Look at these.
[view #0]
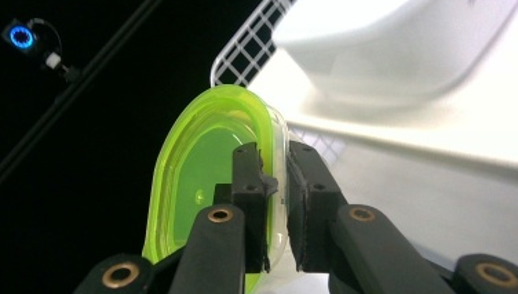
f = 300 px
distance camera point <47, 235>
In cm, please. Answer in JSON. {"value_cm": 103.3}
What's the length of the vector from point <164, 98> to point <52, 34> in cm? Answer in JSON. {"value_cm": 40.7}
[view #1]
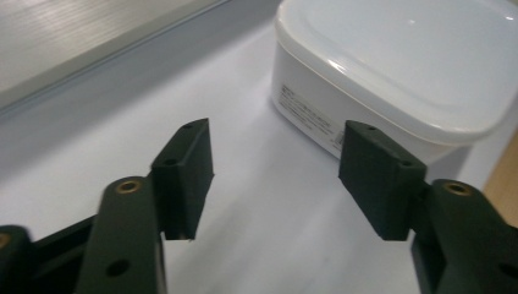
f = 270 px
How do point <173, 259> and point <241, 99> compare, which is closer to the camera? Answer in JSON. {"value": "point <173, 259>"}
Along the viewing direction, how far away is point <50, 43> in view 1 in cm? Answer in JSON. {"value_cm": 17.2}
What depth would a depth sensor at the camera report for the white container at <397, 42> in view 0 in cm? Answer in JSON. {"value_cm": 15.5}
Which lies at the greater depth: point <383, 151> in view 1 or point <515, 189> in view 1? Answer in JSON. {"value": "point <515, 189> in view 1"}
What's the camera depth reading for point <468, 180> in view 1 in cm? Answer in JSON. {"value_cm": 16.7}
